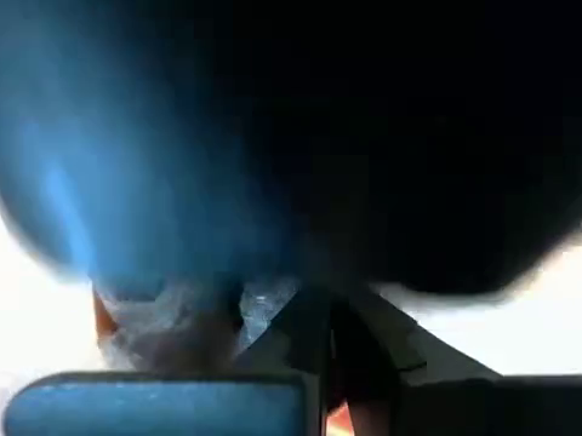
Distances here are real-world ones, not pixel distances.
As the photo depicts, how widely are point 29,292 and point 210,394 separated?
0.702ft

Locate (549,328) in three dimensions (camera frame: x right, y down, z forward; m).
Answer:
(0.147, 0.063, 0.219)

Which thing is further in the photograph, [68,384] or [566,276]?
[566,276]

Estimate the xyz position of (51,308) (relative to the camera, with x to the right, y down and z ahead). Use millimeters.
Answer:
(-122, 46, 199)

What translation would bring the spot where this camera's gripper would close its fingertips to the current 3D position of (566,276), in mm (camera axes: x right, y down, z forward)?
(162, 17, 134)

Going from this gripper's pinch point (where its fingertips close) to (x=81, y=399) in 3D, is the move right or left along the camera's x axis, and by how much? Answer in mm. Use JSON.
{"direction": "left", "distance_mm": 30}

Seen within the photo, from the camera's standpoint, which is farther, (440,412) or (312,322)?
(312,322)

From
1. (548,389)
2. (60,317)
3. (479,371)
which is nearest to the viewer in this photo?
(548,389)

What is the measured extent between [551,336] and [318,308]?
0.655ft

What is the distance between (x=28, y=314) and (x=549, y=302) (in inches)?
11.36

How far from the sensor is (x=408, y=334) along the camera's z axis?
69 mm

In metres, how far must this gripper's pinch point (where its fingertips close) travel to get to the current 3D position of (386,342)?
0.043

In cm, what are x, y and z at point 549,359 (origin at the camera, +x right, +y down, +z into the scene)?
(14.0, 7.6, 20.8)

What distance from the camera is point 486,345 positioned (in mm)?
210

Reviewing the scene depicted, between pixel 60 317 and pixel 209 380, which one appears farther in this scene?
pixel 60 317

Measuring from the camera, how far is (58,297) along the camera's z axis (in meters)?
0.203

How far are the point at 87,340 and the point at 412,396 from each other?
0.183 m

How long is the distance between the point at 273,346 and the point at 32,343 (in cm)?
17.8

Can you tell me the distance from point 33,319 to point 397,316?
0.634 ft

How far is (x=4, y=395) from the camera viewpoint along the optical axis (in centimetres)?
17.3

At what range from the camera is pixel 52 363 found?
183 mm

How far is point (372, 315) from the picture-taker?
0.078 meters

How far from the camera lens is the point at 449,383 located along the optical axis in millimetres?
44

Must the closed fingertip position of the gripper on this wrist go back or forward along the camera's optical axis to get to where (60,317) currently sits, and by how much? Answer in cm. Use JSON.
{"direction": "forward", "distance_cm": 8.7}

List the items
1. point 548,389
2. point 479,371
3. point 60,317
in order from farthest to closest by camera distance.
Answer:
point 60,317
point 479,371
point 548,389

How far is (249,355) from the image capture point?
0.062 meters

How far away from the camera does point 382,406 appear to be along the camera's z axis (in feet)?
0.212
